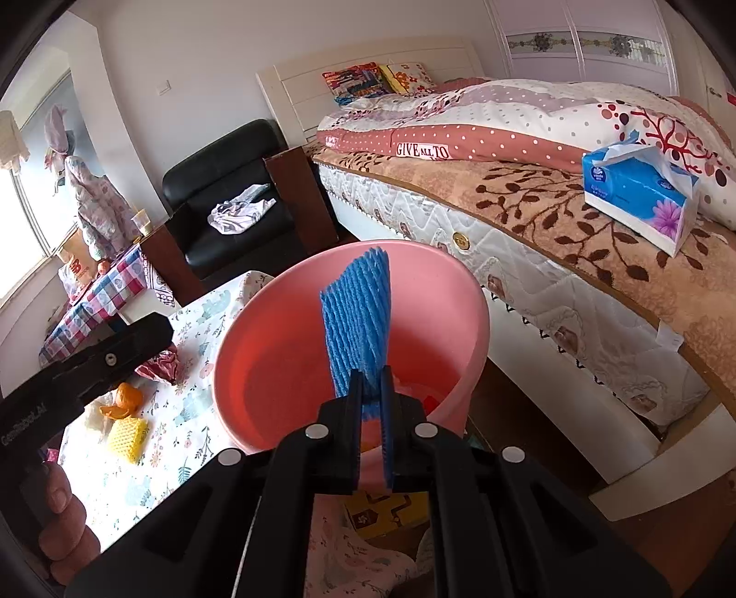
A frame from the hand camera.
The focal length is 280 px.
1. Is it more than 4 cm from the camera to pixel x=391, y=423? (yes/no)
Yes
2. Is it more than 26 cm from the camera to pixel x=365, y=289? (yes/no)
No
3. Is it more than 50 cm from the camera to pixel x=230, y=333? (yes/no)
No
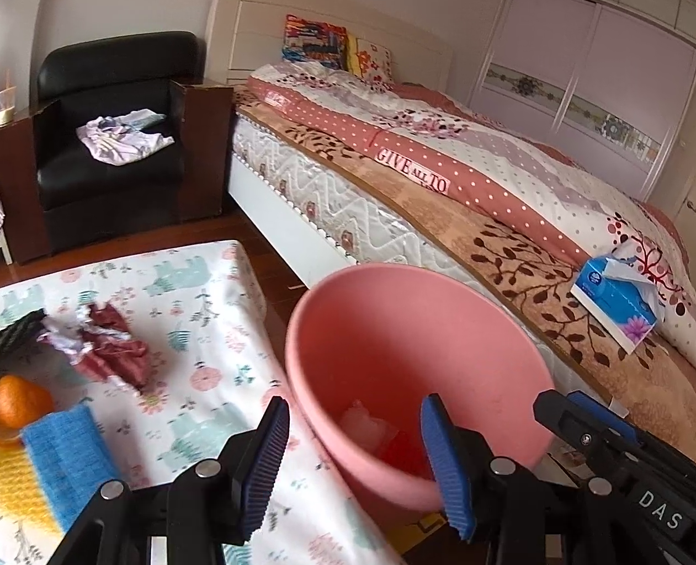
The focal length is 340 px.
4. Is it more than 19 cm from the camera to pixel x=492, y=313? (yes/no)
Yes
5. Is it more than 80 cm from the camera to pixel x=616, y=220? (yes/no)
No
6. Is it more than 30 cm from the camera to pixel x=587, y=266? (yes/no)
Yes
